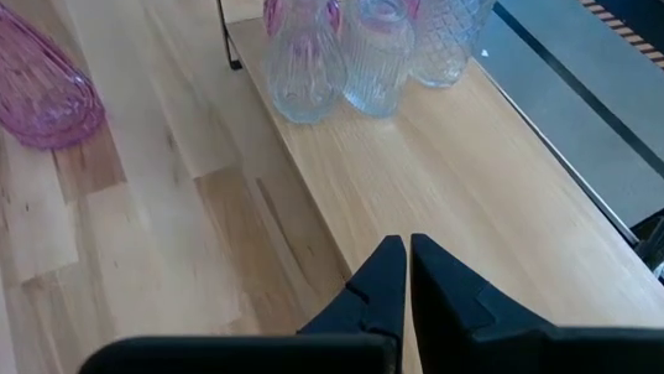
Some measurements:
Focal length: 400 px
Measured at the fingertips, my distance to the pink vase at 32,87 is 32 cm.
